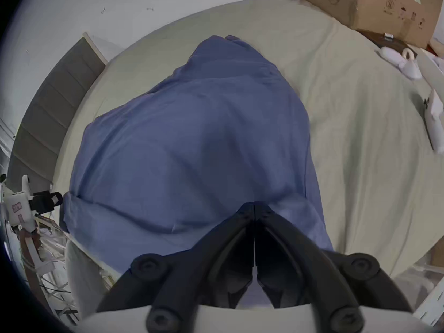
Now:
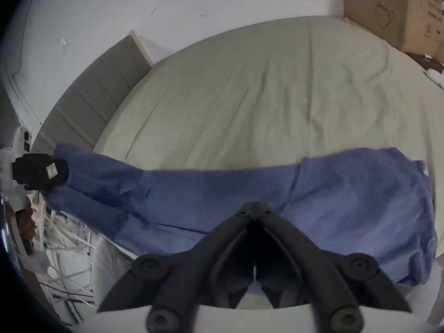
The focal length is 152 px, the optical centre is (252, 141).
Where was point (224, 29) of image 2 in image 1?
[171, 19]
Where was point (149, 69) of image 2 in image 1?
[103, 68]
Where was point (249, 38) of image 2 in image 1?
[186, 28]
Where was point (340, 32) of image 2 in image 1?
[282, 12]
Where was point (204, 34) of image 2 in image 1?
[152, 26]
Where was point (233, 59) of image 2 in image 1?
[161, 56]
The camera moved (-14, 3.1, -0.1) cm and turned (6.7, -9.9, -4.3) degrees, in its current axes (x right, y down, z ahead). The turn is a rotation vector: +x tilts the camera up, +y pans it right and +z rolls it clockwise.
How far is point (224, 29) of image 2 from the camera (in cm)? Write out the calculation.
Same point in image 1: (171, 19)
Lens distortion: too large to triangulate
Depth by eye ≈ 83.3 cm
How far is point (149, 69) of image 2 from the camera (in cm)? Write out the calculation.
Same point in image 1: (103, 68)
Lens distortion: too large to triangulate
Depth by eye ≈ 95.2 cm
